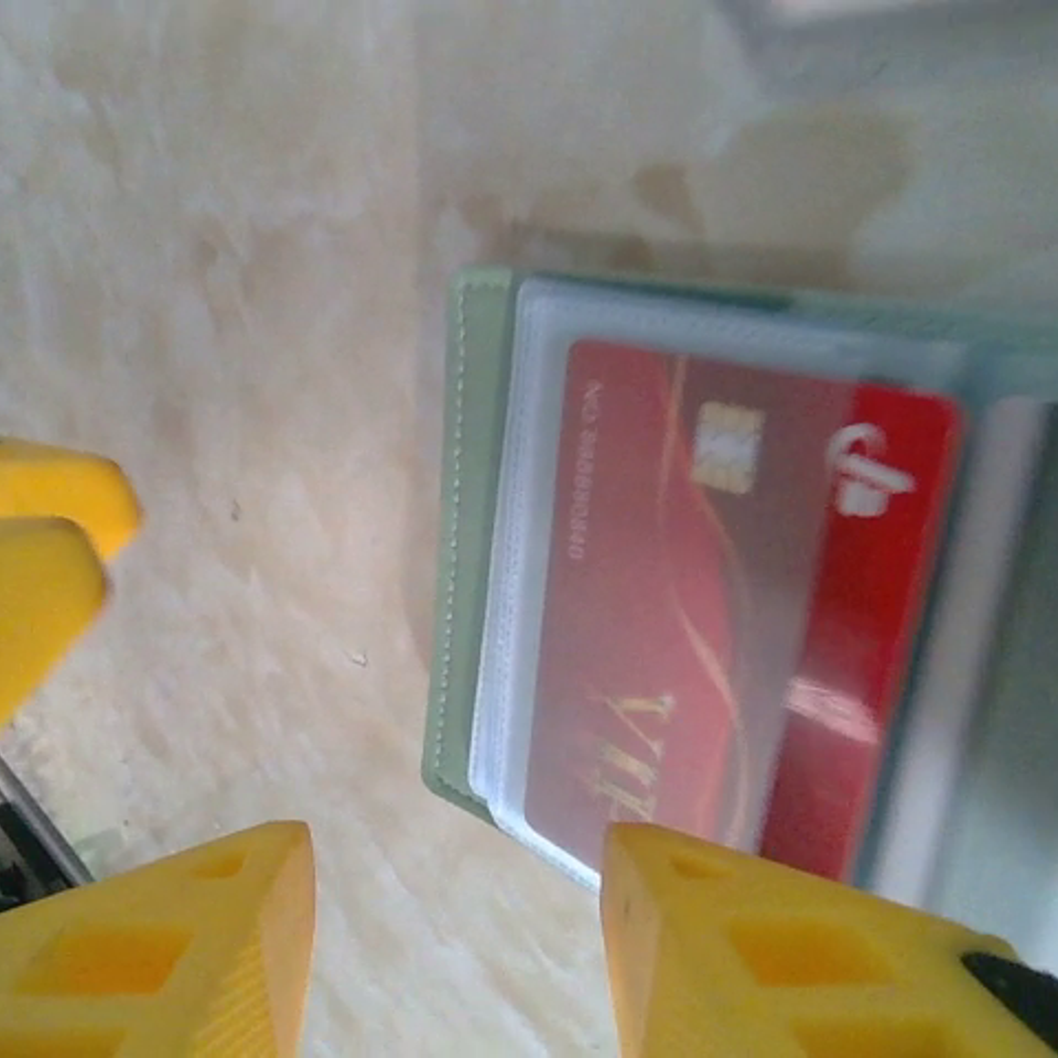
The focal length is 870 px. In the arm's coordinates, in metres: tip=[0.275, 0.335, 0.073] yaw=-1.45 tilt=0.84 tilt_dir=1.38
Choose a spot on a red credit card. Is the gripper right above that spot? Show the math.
Red credit card: pixel (702, 494)
Where the gripper would land: (694, 734)
Offset right in the picture: about -0.001 m
Offset up in the picture: about 0.035 m
Picture right, in the arm's axes = (cos(yaw), sin(yaw)) = (cos(-1.45), sin(-1.45)) = (0.121, -0.993)
Picture up, in the arm's axes = (-sin(yaw), cos(yaw)) = (0.993, 0.121)
Move = offset right * picture right + offset up * picture up = -0.001 * (0.121, -0.993) + 0.035 * (0.993, 0.121) = (0.035, 0.005) m
Goal = tip + move = (0.275, 0.335) + (0.035, 0.005) = (0.310, 0.340) m
Distance to move = sqrt(0.035^2 + 0.005^2) = 0.035 m
Lined up (within 0.02 m)? 0.035 >= 0.02, so no
